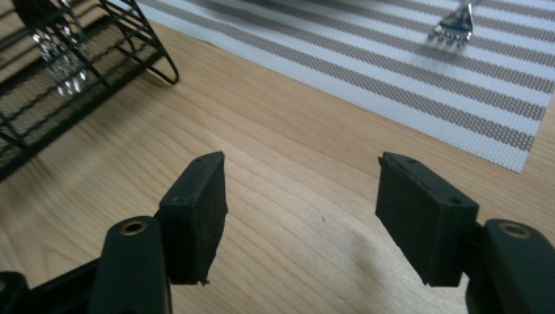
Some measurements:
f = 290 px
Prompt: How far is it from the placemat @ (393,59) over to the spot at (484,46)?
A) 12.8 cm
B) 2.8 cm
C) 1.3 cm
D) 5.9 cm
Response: D

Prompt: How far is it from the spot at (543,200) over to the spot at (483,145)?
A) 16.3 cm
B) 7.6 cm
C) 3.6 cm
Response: C

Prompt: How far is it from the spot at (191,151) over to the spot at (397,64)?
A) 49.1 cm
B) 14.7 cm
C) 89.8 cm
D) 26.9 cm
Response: B

